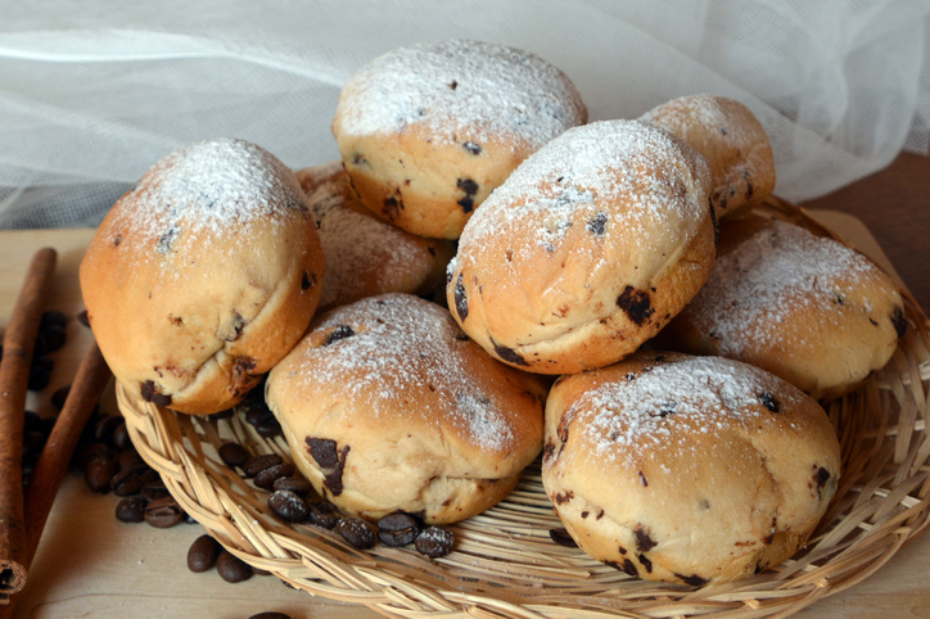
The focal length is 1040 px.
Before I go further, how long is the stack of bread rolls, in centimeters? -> 22.5 centimeters
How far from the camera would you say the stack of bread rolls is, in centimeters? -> 28.1 centimeters
